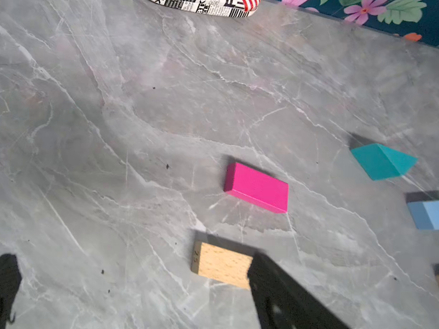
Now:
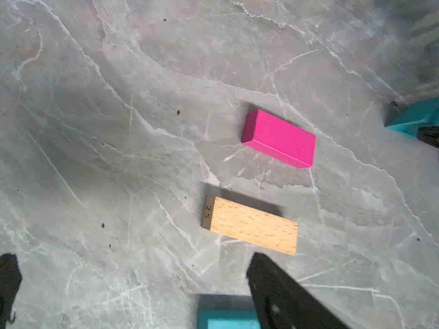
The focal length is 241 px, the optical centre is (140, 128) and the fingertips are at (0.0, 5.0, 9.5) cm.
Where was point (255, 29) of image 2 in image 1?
[231, 92]
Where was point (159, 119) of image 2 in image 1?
[151, 173]
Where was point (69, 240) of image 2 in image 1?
[72, 286]
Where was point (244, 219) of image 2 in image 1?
[229, 262]
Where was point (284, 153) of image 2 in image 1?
[261, 201]
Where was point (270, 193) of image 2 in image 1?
[252, 237]
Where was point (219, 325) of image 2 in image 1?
out of view
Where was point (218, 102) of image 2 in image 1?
[201, 156]
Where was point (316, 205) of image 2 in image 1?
[296, 248]
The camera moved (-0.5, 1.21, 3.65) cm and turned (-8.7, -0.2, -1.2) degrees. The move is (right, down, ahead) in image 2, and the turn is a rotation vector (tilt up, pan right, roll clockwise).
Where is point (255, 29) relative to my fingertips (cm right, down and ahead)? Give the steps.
Same point in image 1: (231, 92)
Lens distortion: small, but non-square pixels can throw off triangulation
Estimated depth ≈ 24.5 cm
Right of the camera ≈ 11.8 cm
Down from the camera ≈ -9.5 cm
Offset = (right, down, depth) - fingertips = (11.8, -9.5, 24.5) - (0.0, 5.0, 9.5) = (11.8, -14.5, 15.0) cm
Between the fingers? no
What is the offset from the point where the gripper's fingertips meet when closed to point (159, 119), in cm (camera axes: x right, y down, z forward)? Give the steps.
Same point in image 1: (151, 173)
Lens distortion: small, but non-square pixels can throw off triangulation
Estimated depth ≈ 20.2 cm
Right of the camera = (x - centre x) * depth / focal length = (159 - 140) * 20.2 / 241 = 1.6 cm
Down from the camera = (y - centre y) * depth / focal length = (119 - 128) * 20.2 / 241 = -0.8 cm
Offset = (right, down, depth) - fingertips = (1.6, -0.8, 20.2) - (0.0, 5.0, 9.5) = (1.6, -5.8, 10.7) cm
Between the fingers? no
